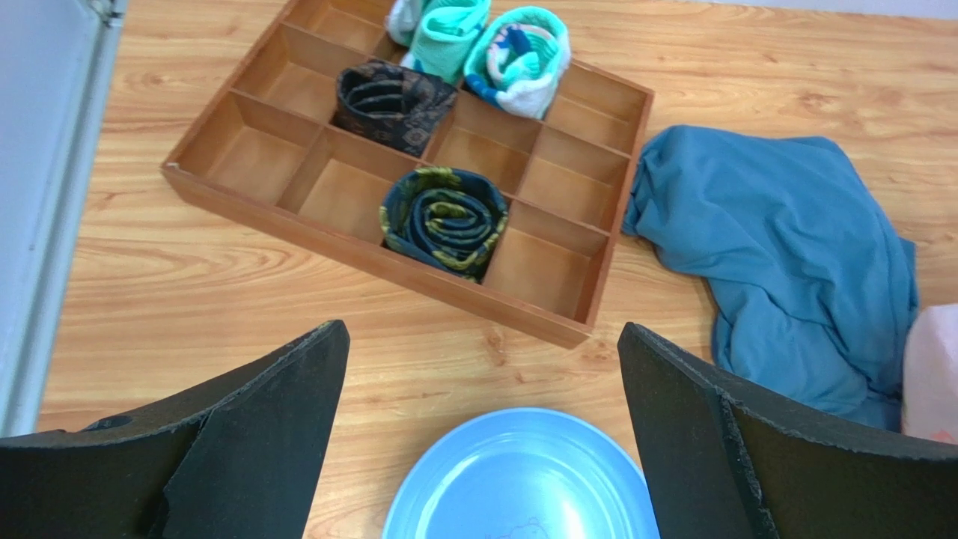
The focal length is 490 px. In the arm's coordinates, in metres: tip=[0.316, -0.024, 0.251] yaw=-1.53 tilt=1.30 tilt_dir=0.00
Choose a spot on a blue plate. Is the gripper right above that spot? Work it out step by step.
Blue plate: pixel (524, 477)
Going straight down, the gripper lands at: (438, 429)
Gap right in the image ~ 0.064 m
Gap up in the image ~ -0.033 m
Image right, in the arm's axes = (cos(yaw), sin(yaw)) = (cos(-1.53), sin(-1.53)) = (0.041, -0.999)
Image up, in the arm's axes = (-sin(yaw), cos(yaw)) = (0.999, 0.041)
Move = gap right * image right + gap up * image up = 0.064 * (0.041, -0.999) + (-0.033) * (0.999, 0.041) = (-0.030, -0.065) m
Target = tip + move = (0.316, -0.024) + (-0.030, -0.065) = (0.286, -0.089) m
Length of the move = sqrt((-0.030)**2 + (-0.065)**2) = 0.072 m
Lined up (within 0.02 m)? 0.072 >= 0.02, so no
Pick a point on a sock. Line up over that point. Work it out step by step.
Sock: pixel (440, 27)
Going straight down, the gripper lands at: (438, 429)
Gap right in the image ~ -0.019 m
Gap up in the image ~ 0.307 m
Image right, in the arm's axes = (cos(yaw), sin(yaw)) = (cos(-1.53), sin(-1.53)) = (0.041, -0.999)
Image up, in the arm's axes = (-sin(yaw), cos(yaw)) = (0.999, 0.041)
Move = gap right * image right + gap up * image up = -0.019 * (0.041, -0.999) + 0.307 * (0.999, 0.041) = (0.306, 0.032) m
Target = tip + move = (0.316, -0.024) + (0.306, 0.032) = (0.622, 0.008) m
Length of the move = sqrt(0.306**2 + 0.032**2) = 0.308 m
Lined up before the move (within 0.02 m)? 0.308 >= 0.02, so no
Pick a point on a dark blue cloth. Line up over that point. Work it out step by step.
Dark blue cloth: pixel (757, 212)
Going straight down, the gripper lands at: (438, 429)
Gap right in the image ~ 0.278 m
Gap up in the image ~ 0.193 m
Image right, in the arm's axes = (cos(yaw), sin(yaw)) = (cos(-1.53), sin(-1.53)) = (0.041, -0.999)
Image up, in the arm's axes = (-sin(yaw), cos(yaw)) = (0.999, 0.041)
Move = gap right * image right + gap up * image up = 0.278 * (0.041, -0.999) + 0.193 * (0.999, 0.041) = (0.204, -0.270) m
Target = tip + move = (0.316, -0.024) + (0.204, -0.270) = (0.520, -0.294) m
Length of the move = sqrt(0.204**2 + (-0.270)**2) = 0.338 m
Lined up before the move (within 0.02 m)? 0.338 >= 0.02, so no
